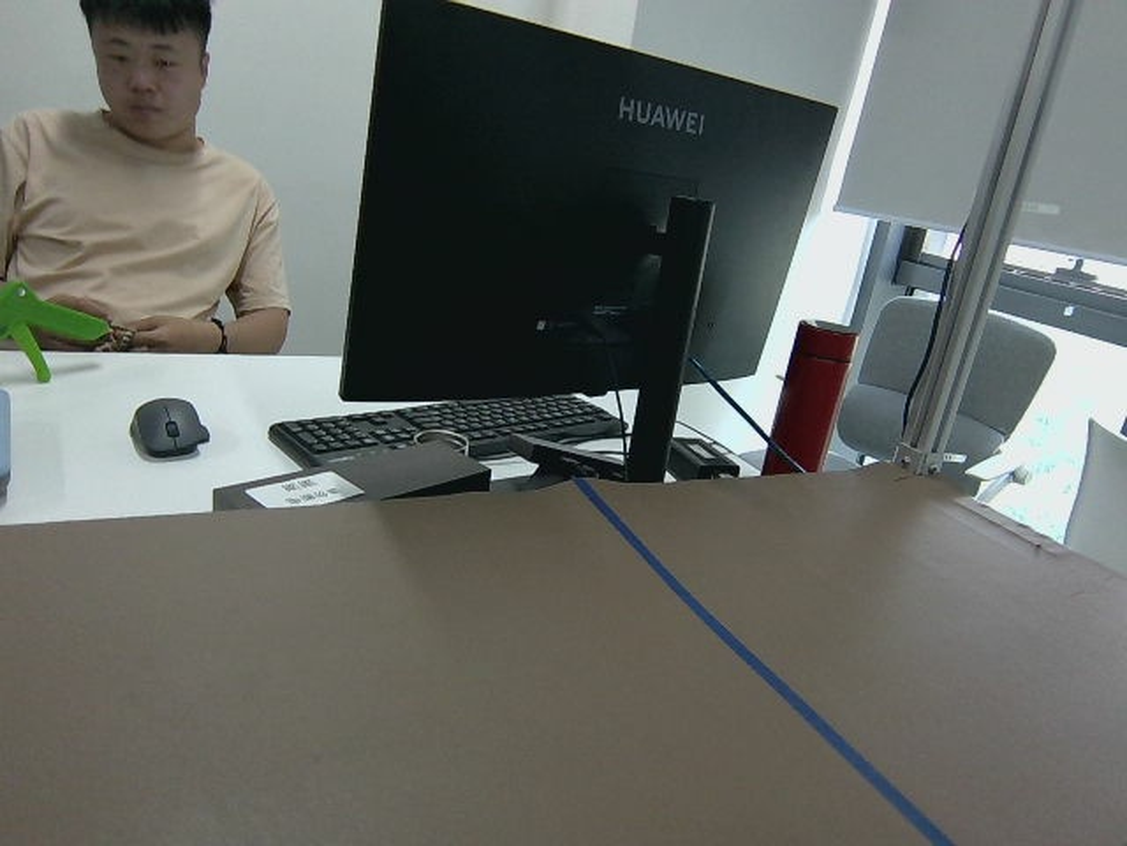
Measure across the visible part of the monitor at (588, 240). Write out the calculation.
Actual span ≈ 31.4 cm
Edges: (572, 393), (610, 44)
Apparent span = √((610 − 572)² + (393 − 44)²) = 351 px
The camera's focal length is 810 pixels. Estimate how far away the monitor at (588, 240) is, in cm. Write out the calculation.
Depth = focal length × actual span ÷ apparent span = 810 × 31.4 ÷ 351 = 72.5 cm
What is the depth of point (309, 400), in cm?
104.2
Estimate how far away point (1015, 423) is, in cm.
190.2
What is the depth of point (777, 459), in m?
0.870
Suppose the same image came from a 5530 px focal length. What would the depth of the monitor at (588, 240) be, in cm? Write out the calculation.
Depth = focal length × actual span ÷ apparent span = 5530 × 31.4 ÷ 351 = 494.7 cm
